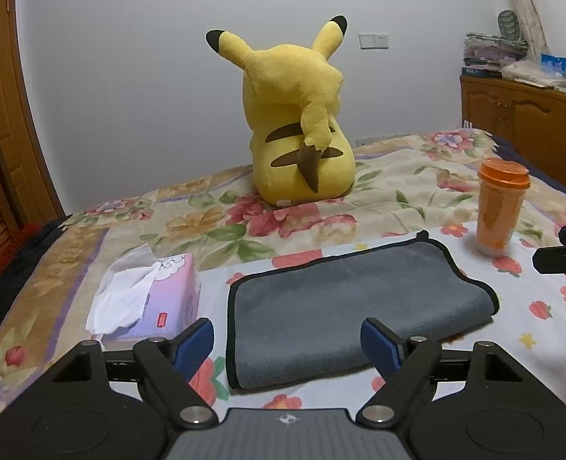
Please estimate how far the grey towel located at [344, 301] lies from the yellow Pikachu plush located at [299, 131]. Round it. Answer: 16 inches
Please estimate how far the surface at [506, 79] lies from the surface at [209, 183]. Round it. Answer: 62 inches
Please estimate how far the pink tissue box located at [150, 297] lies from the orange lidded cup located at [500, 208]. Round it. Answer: 18 inches
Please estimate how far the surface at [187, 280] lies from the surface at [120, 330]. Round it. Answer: 4 inches
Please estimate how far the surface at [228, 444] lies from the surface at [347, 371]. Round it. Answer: 10 inches
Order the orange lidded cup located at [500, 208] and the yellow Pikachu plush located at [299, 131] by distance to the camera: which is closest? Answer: the orange lidded cup
